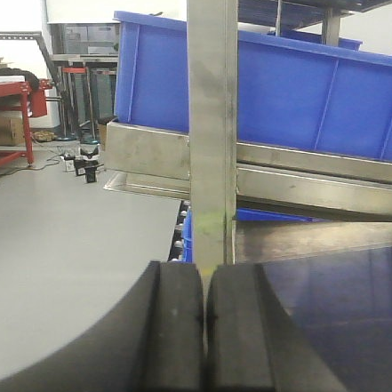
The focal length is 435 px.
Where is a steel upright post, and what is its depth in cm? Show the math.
Position in the image: (212, 130)
Endpoints: (189, 144), (236, 144)
Size in pixels = 236 - 189 = 47 px
True size: about 6.3 cm
Depth = focal length * true size / size in pixels = 435 * 6.3 / 47 = 58.3 cm
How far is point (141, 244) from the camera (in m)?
2.358
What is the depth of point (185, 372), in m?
0.077
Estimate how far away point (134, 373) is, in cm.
6.9
